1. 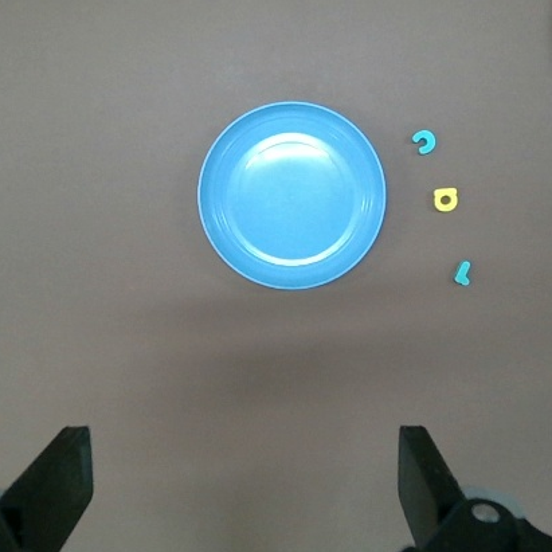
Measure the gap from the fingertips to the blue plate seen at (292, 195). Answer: About 16.3 in.
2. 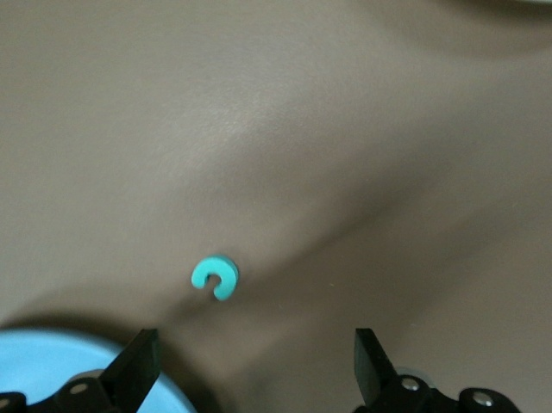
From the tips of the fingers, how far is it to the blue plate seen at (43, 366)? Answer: About 5.2 in.
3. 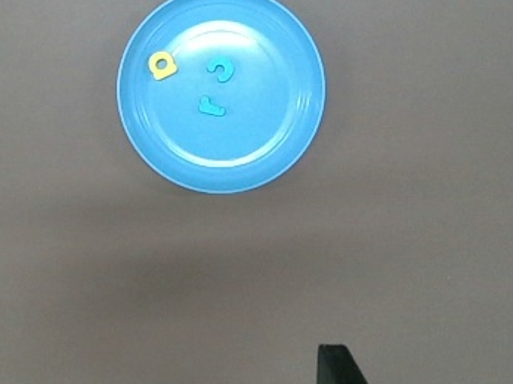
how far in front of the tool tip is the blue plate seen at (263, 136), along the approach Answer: About 16.0 in.
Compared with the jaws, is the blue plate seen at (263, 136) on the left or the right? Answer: Right.
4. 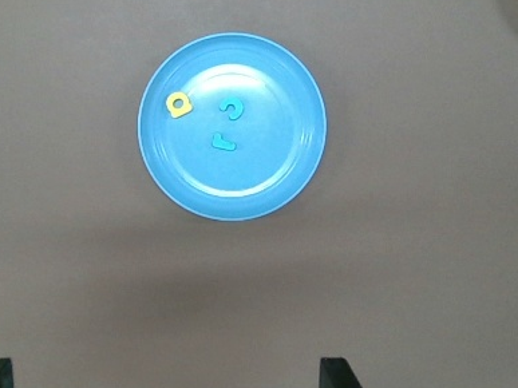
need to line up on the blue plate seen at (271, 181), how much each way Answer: 3.4 in to the right, then 0.7 in up.
